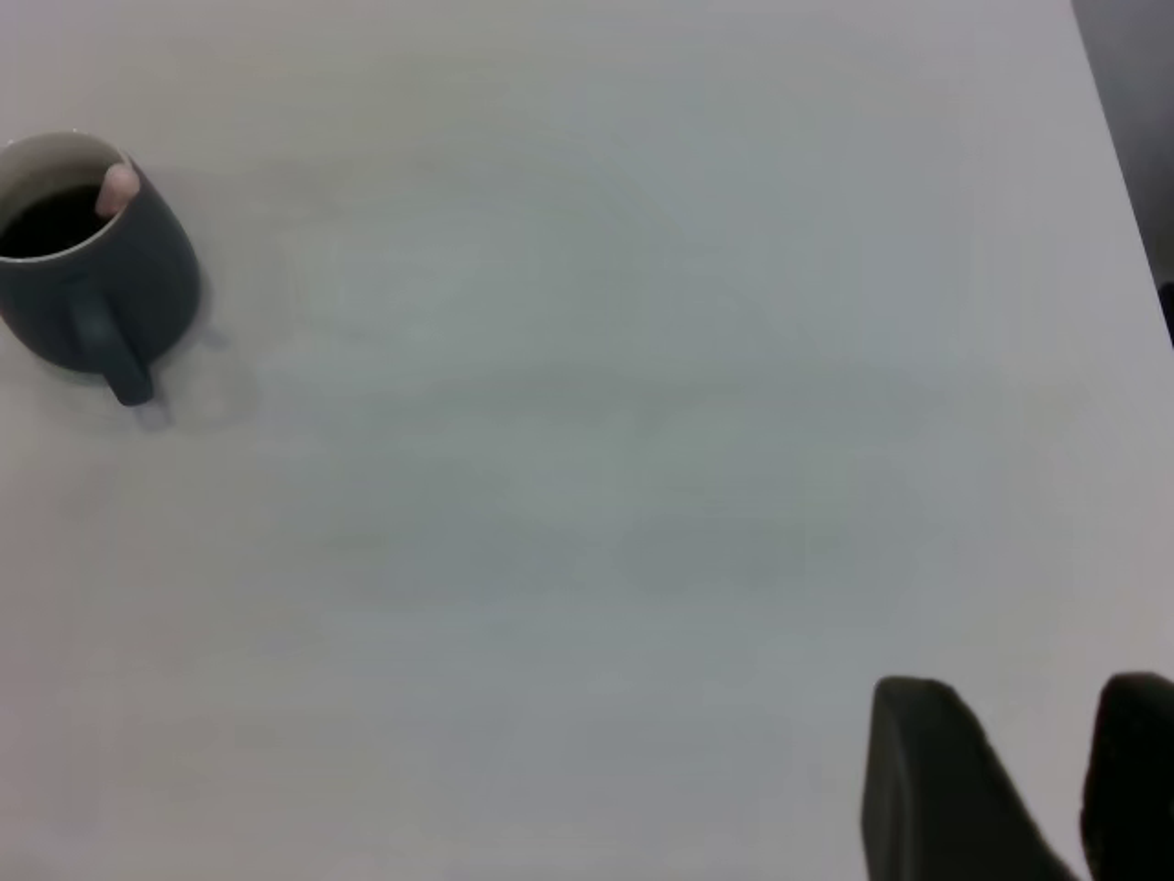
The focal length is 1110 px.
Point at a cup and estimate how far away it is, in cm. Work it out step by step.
Location: (88, 257)
Edges: (100, 140), (100, 375)
Apparent span = 375 − 140 = 235 px
True span ≈ 11.1 cm
Distance from the camera = focal length × true span / apparent span = 1110 × 11.1 / 235 = 52.4 cm
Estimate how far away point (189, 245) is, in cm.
56.1
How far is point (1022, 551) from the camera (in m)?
0.507
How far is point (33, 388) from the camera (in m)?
0.545
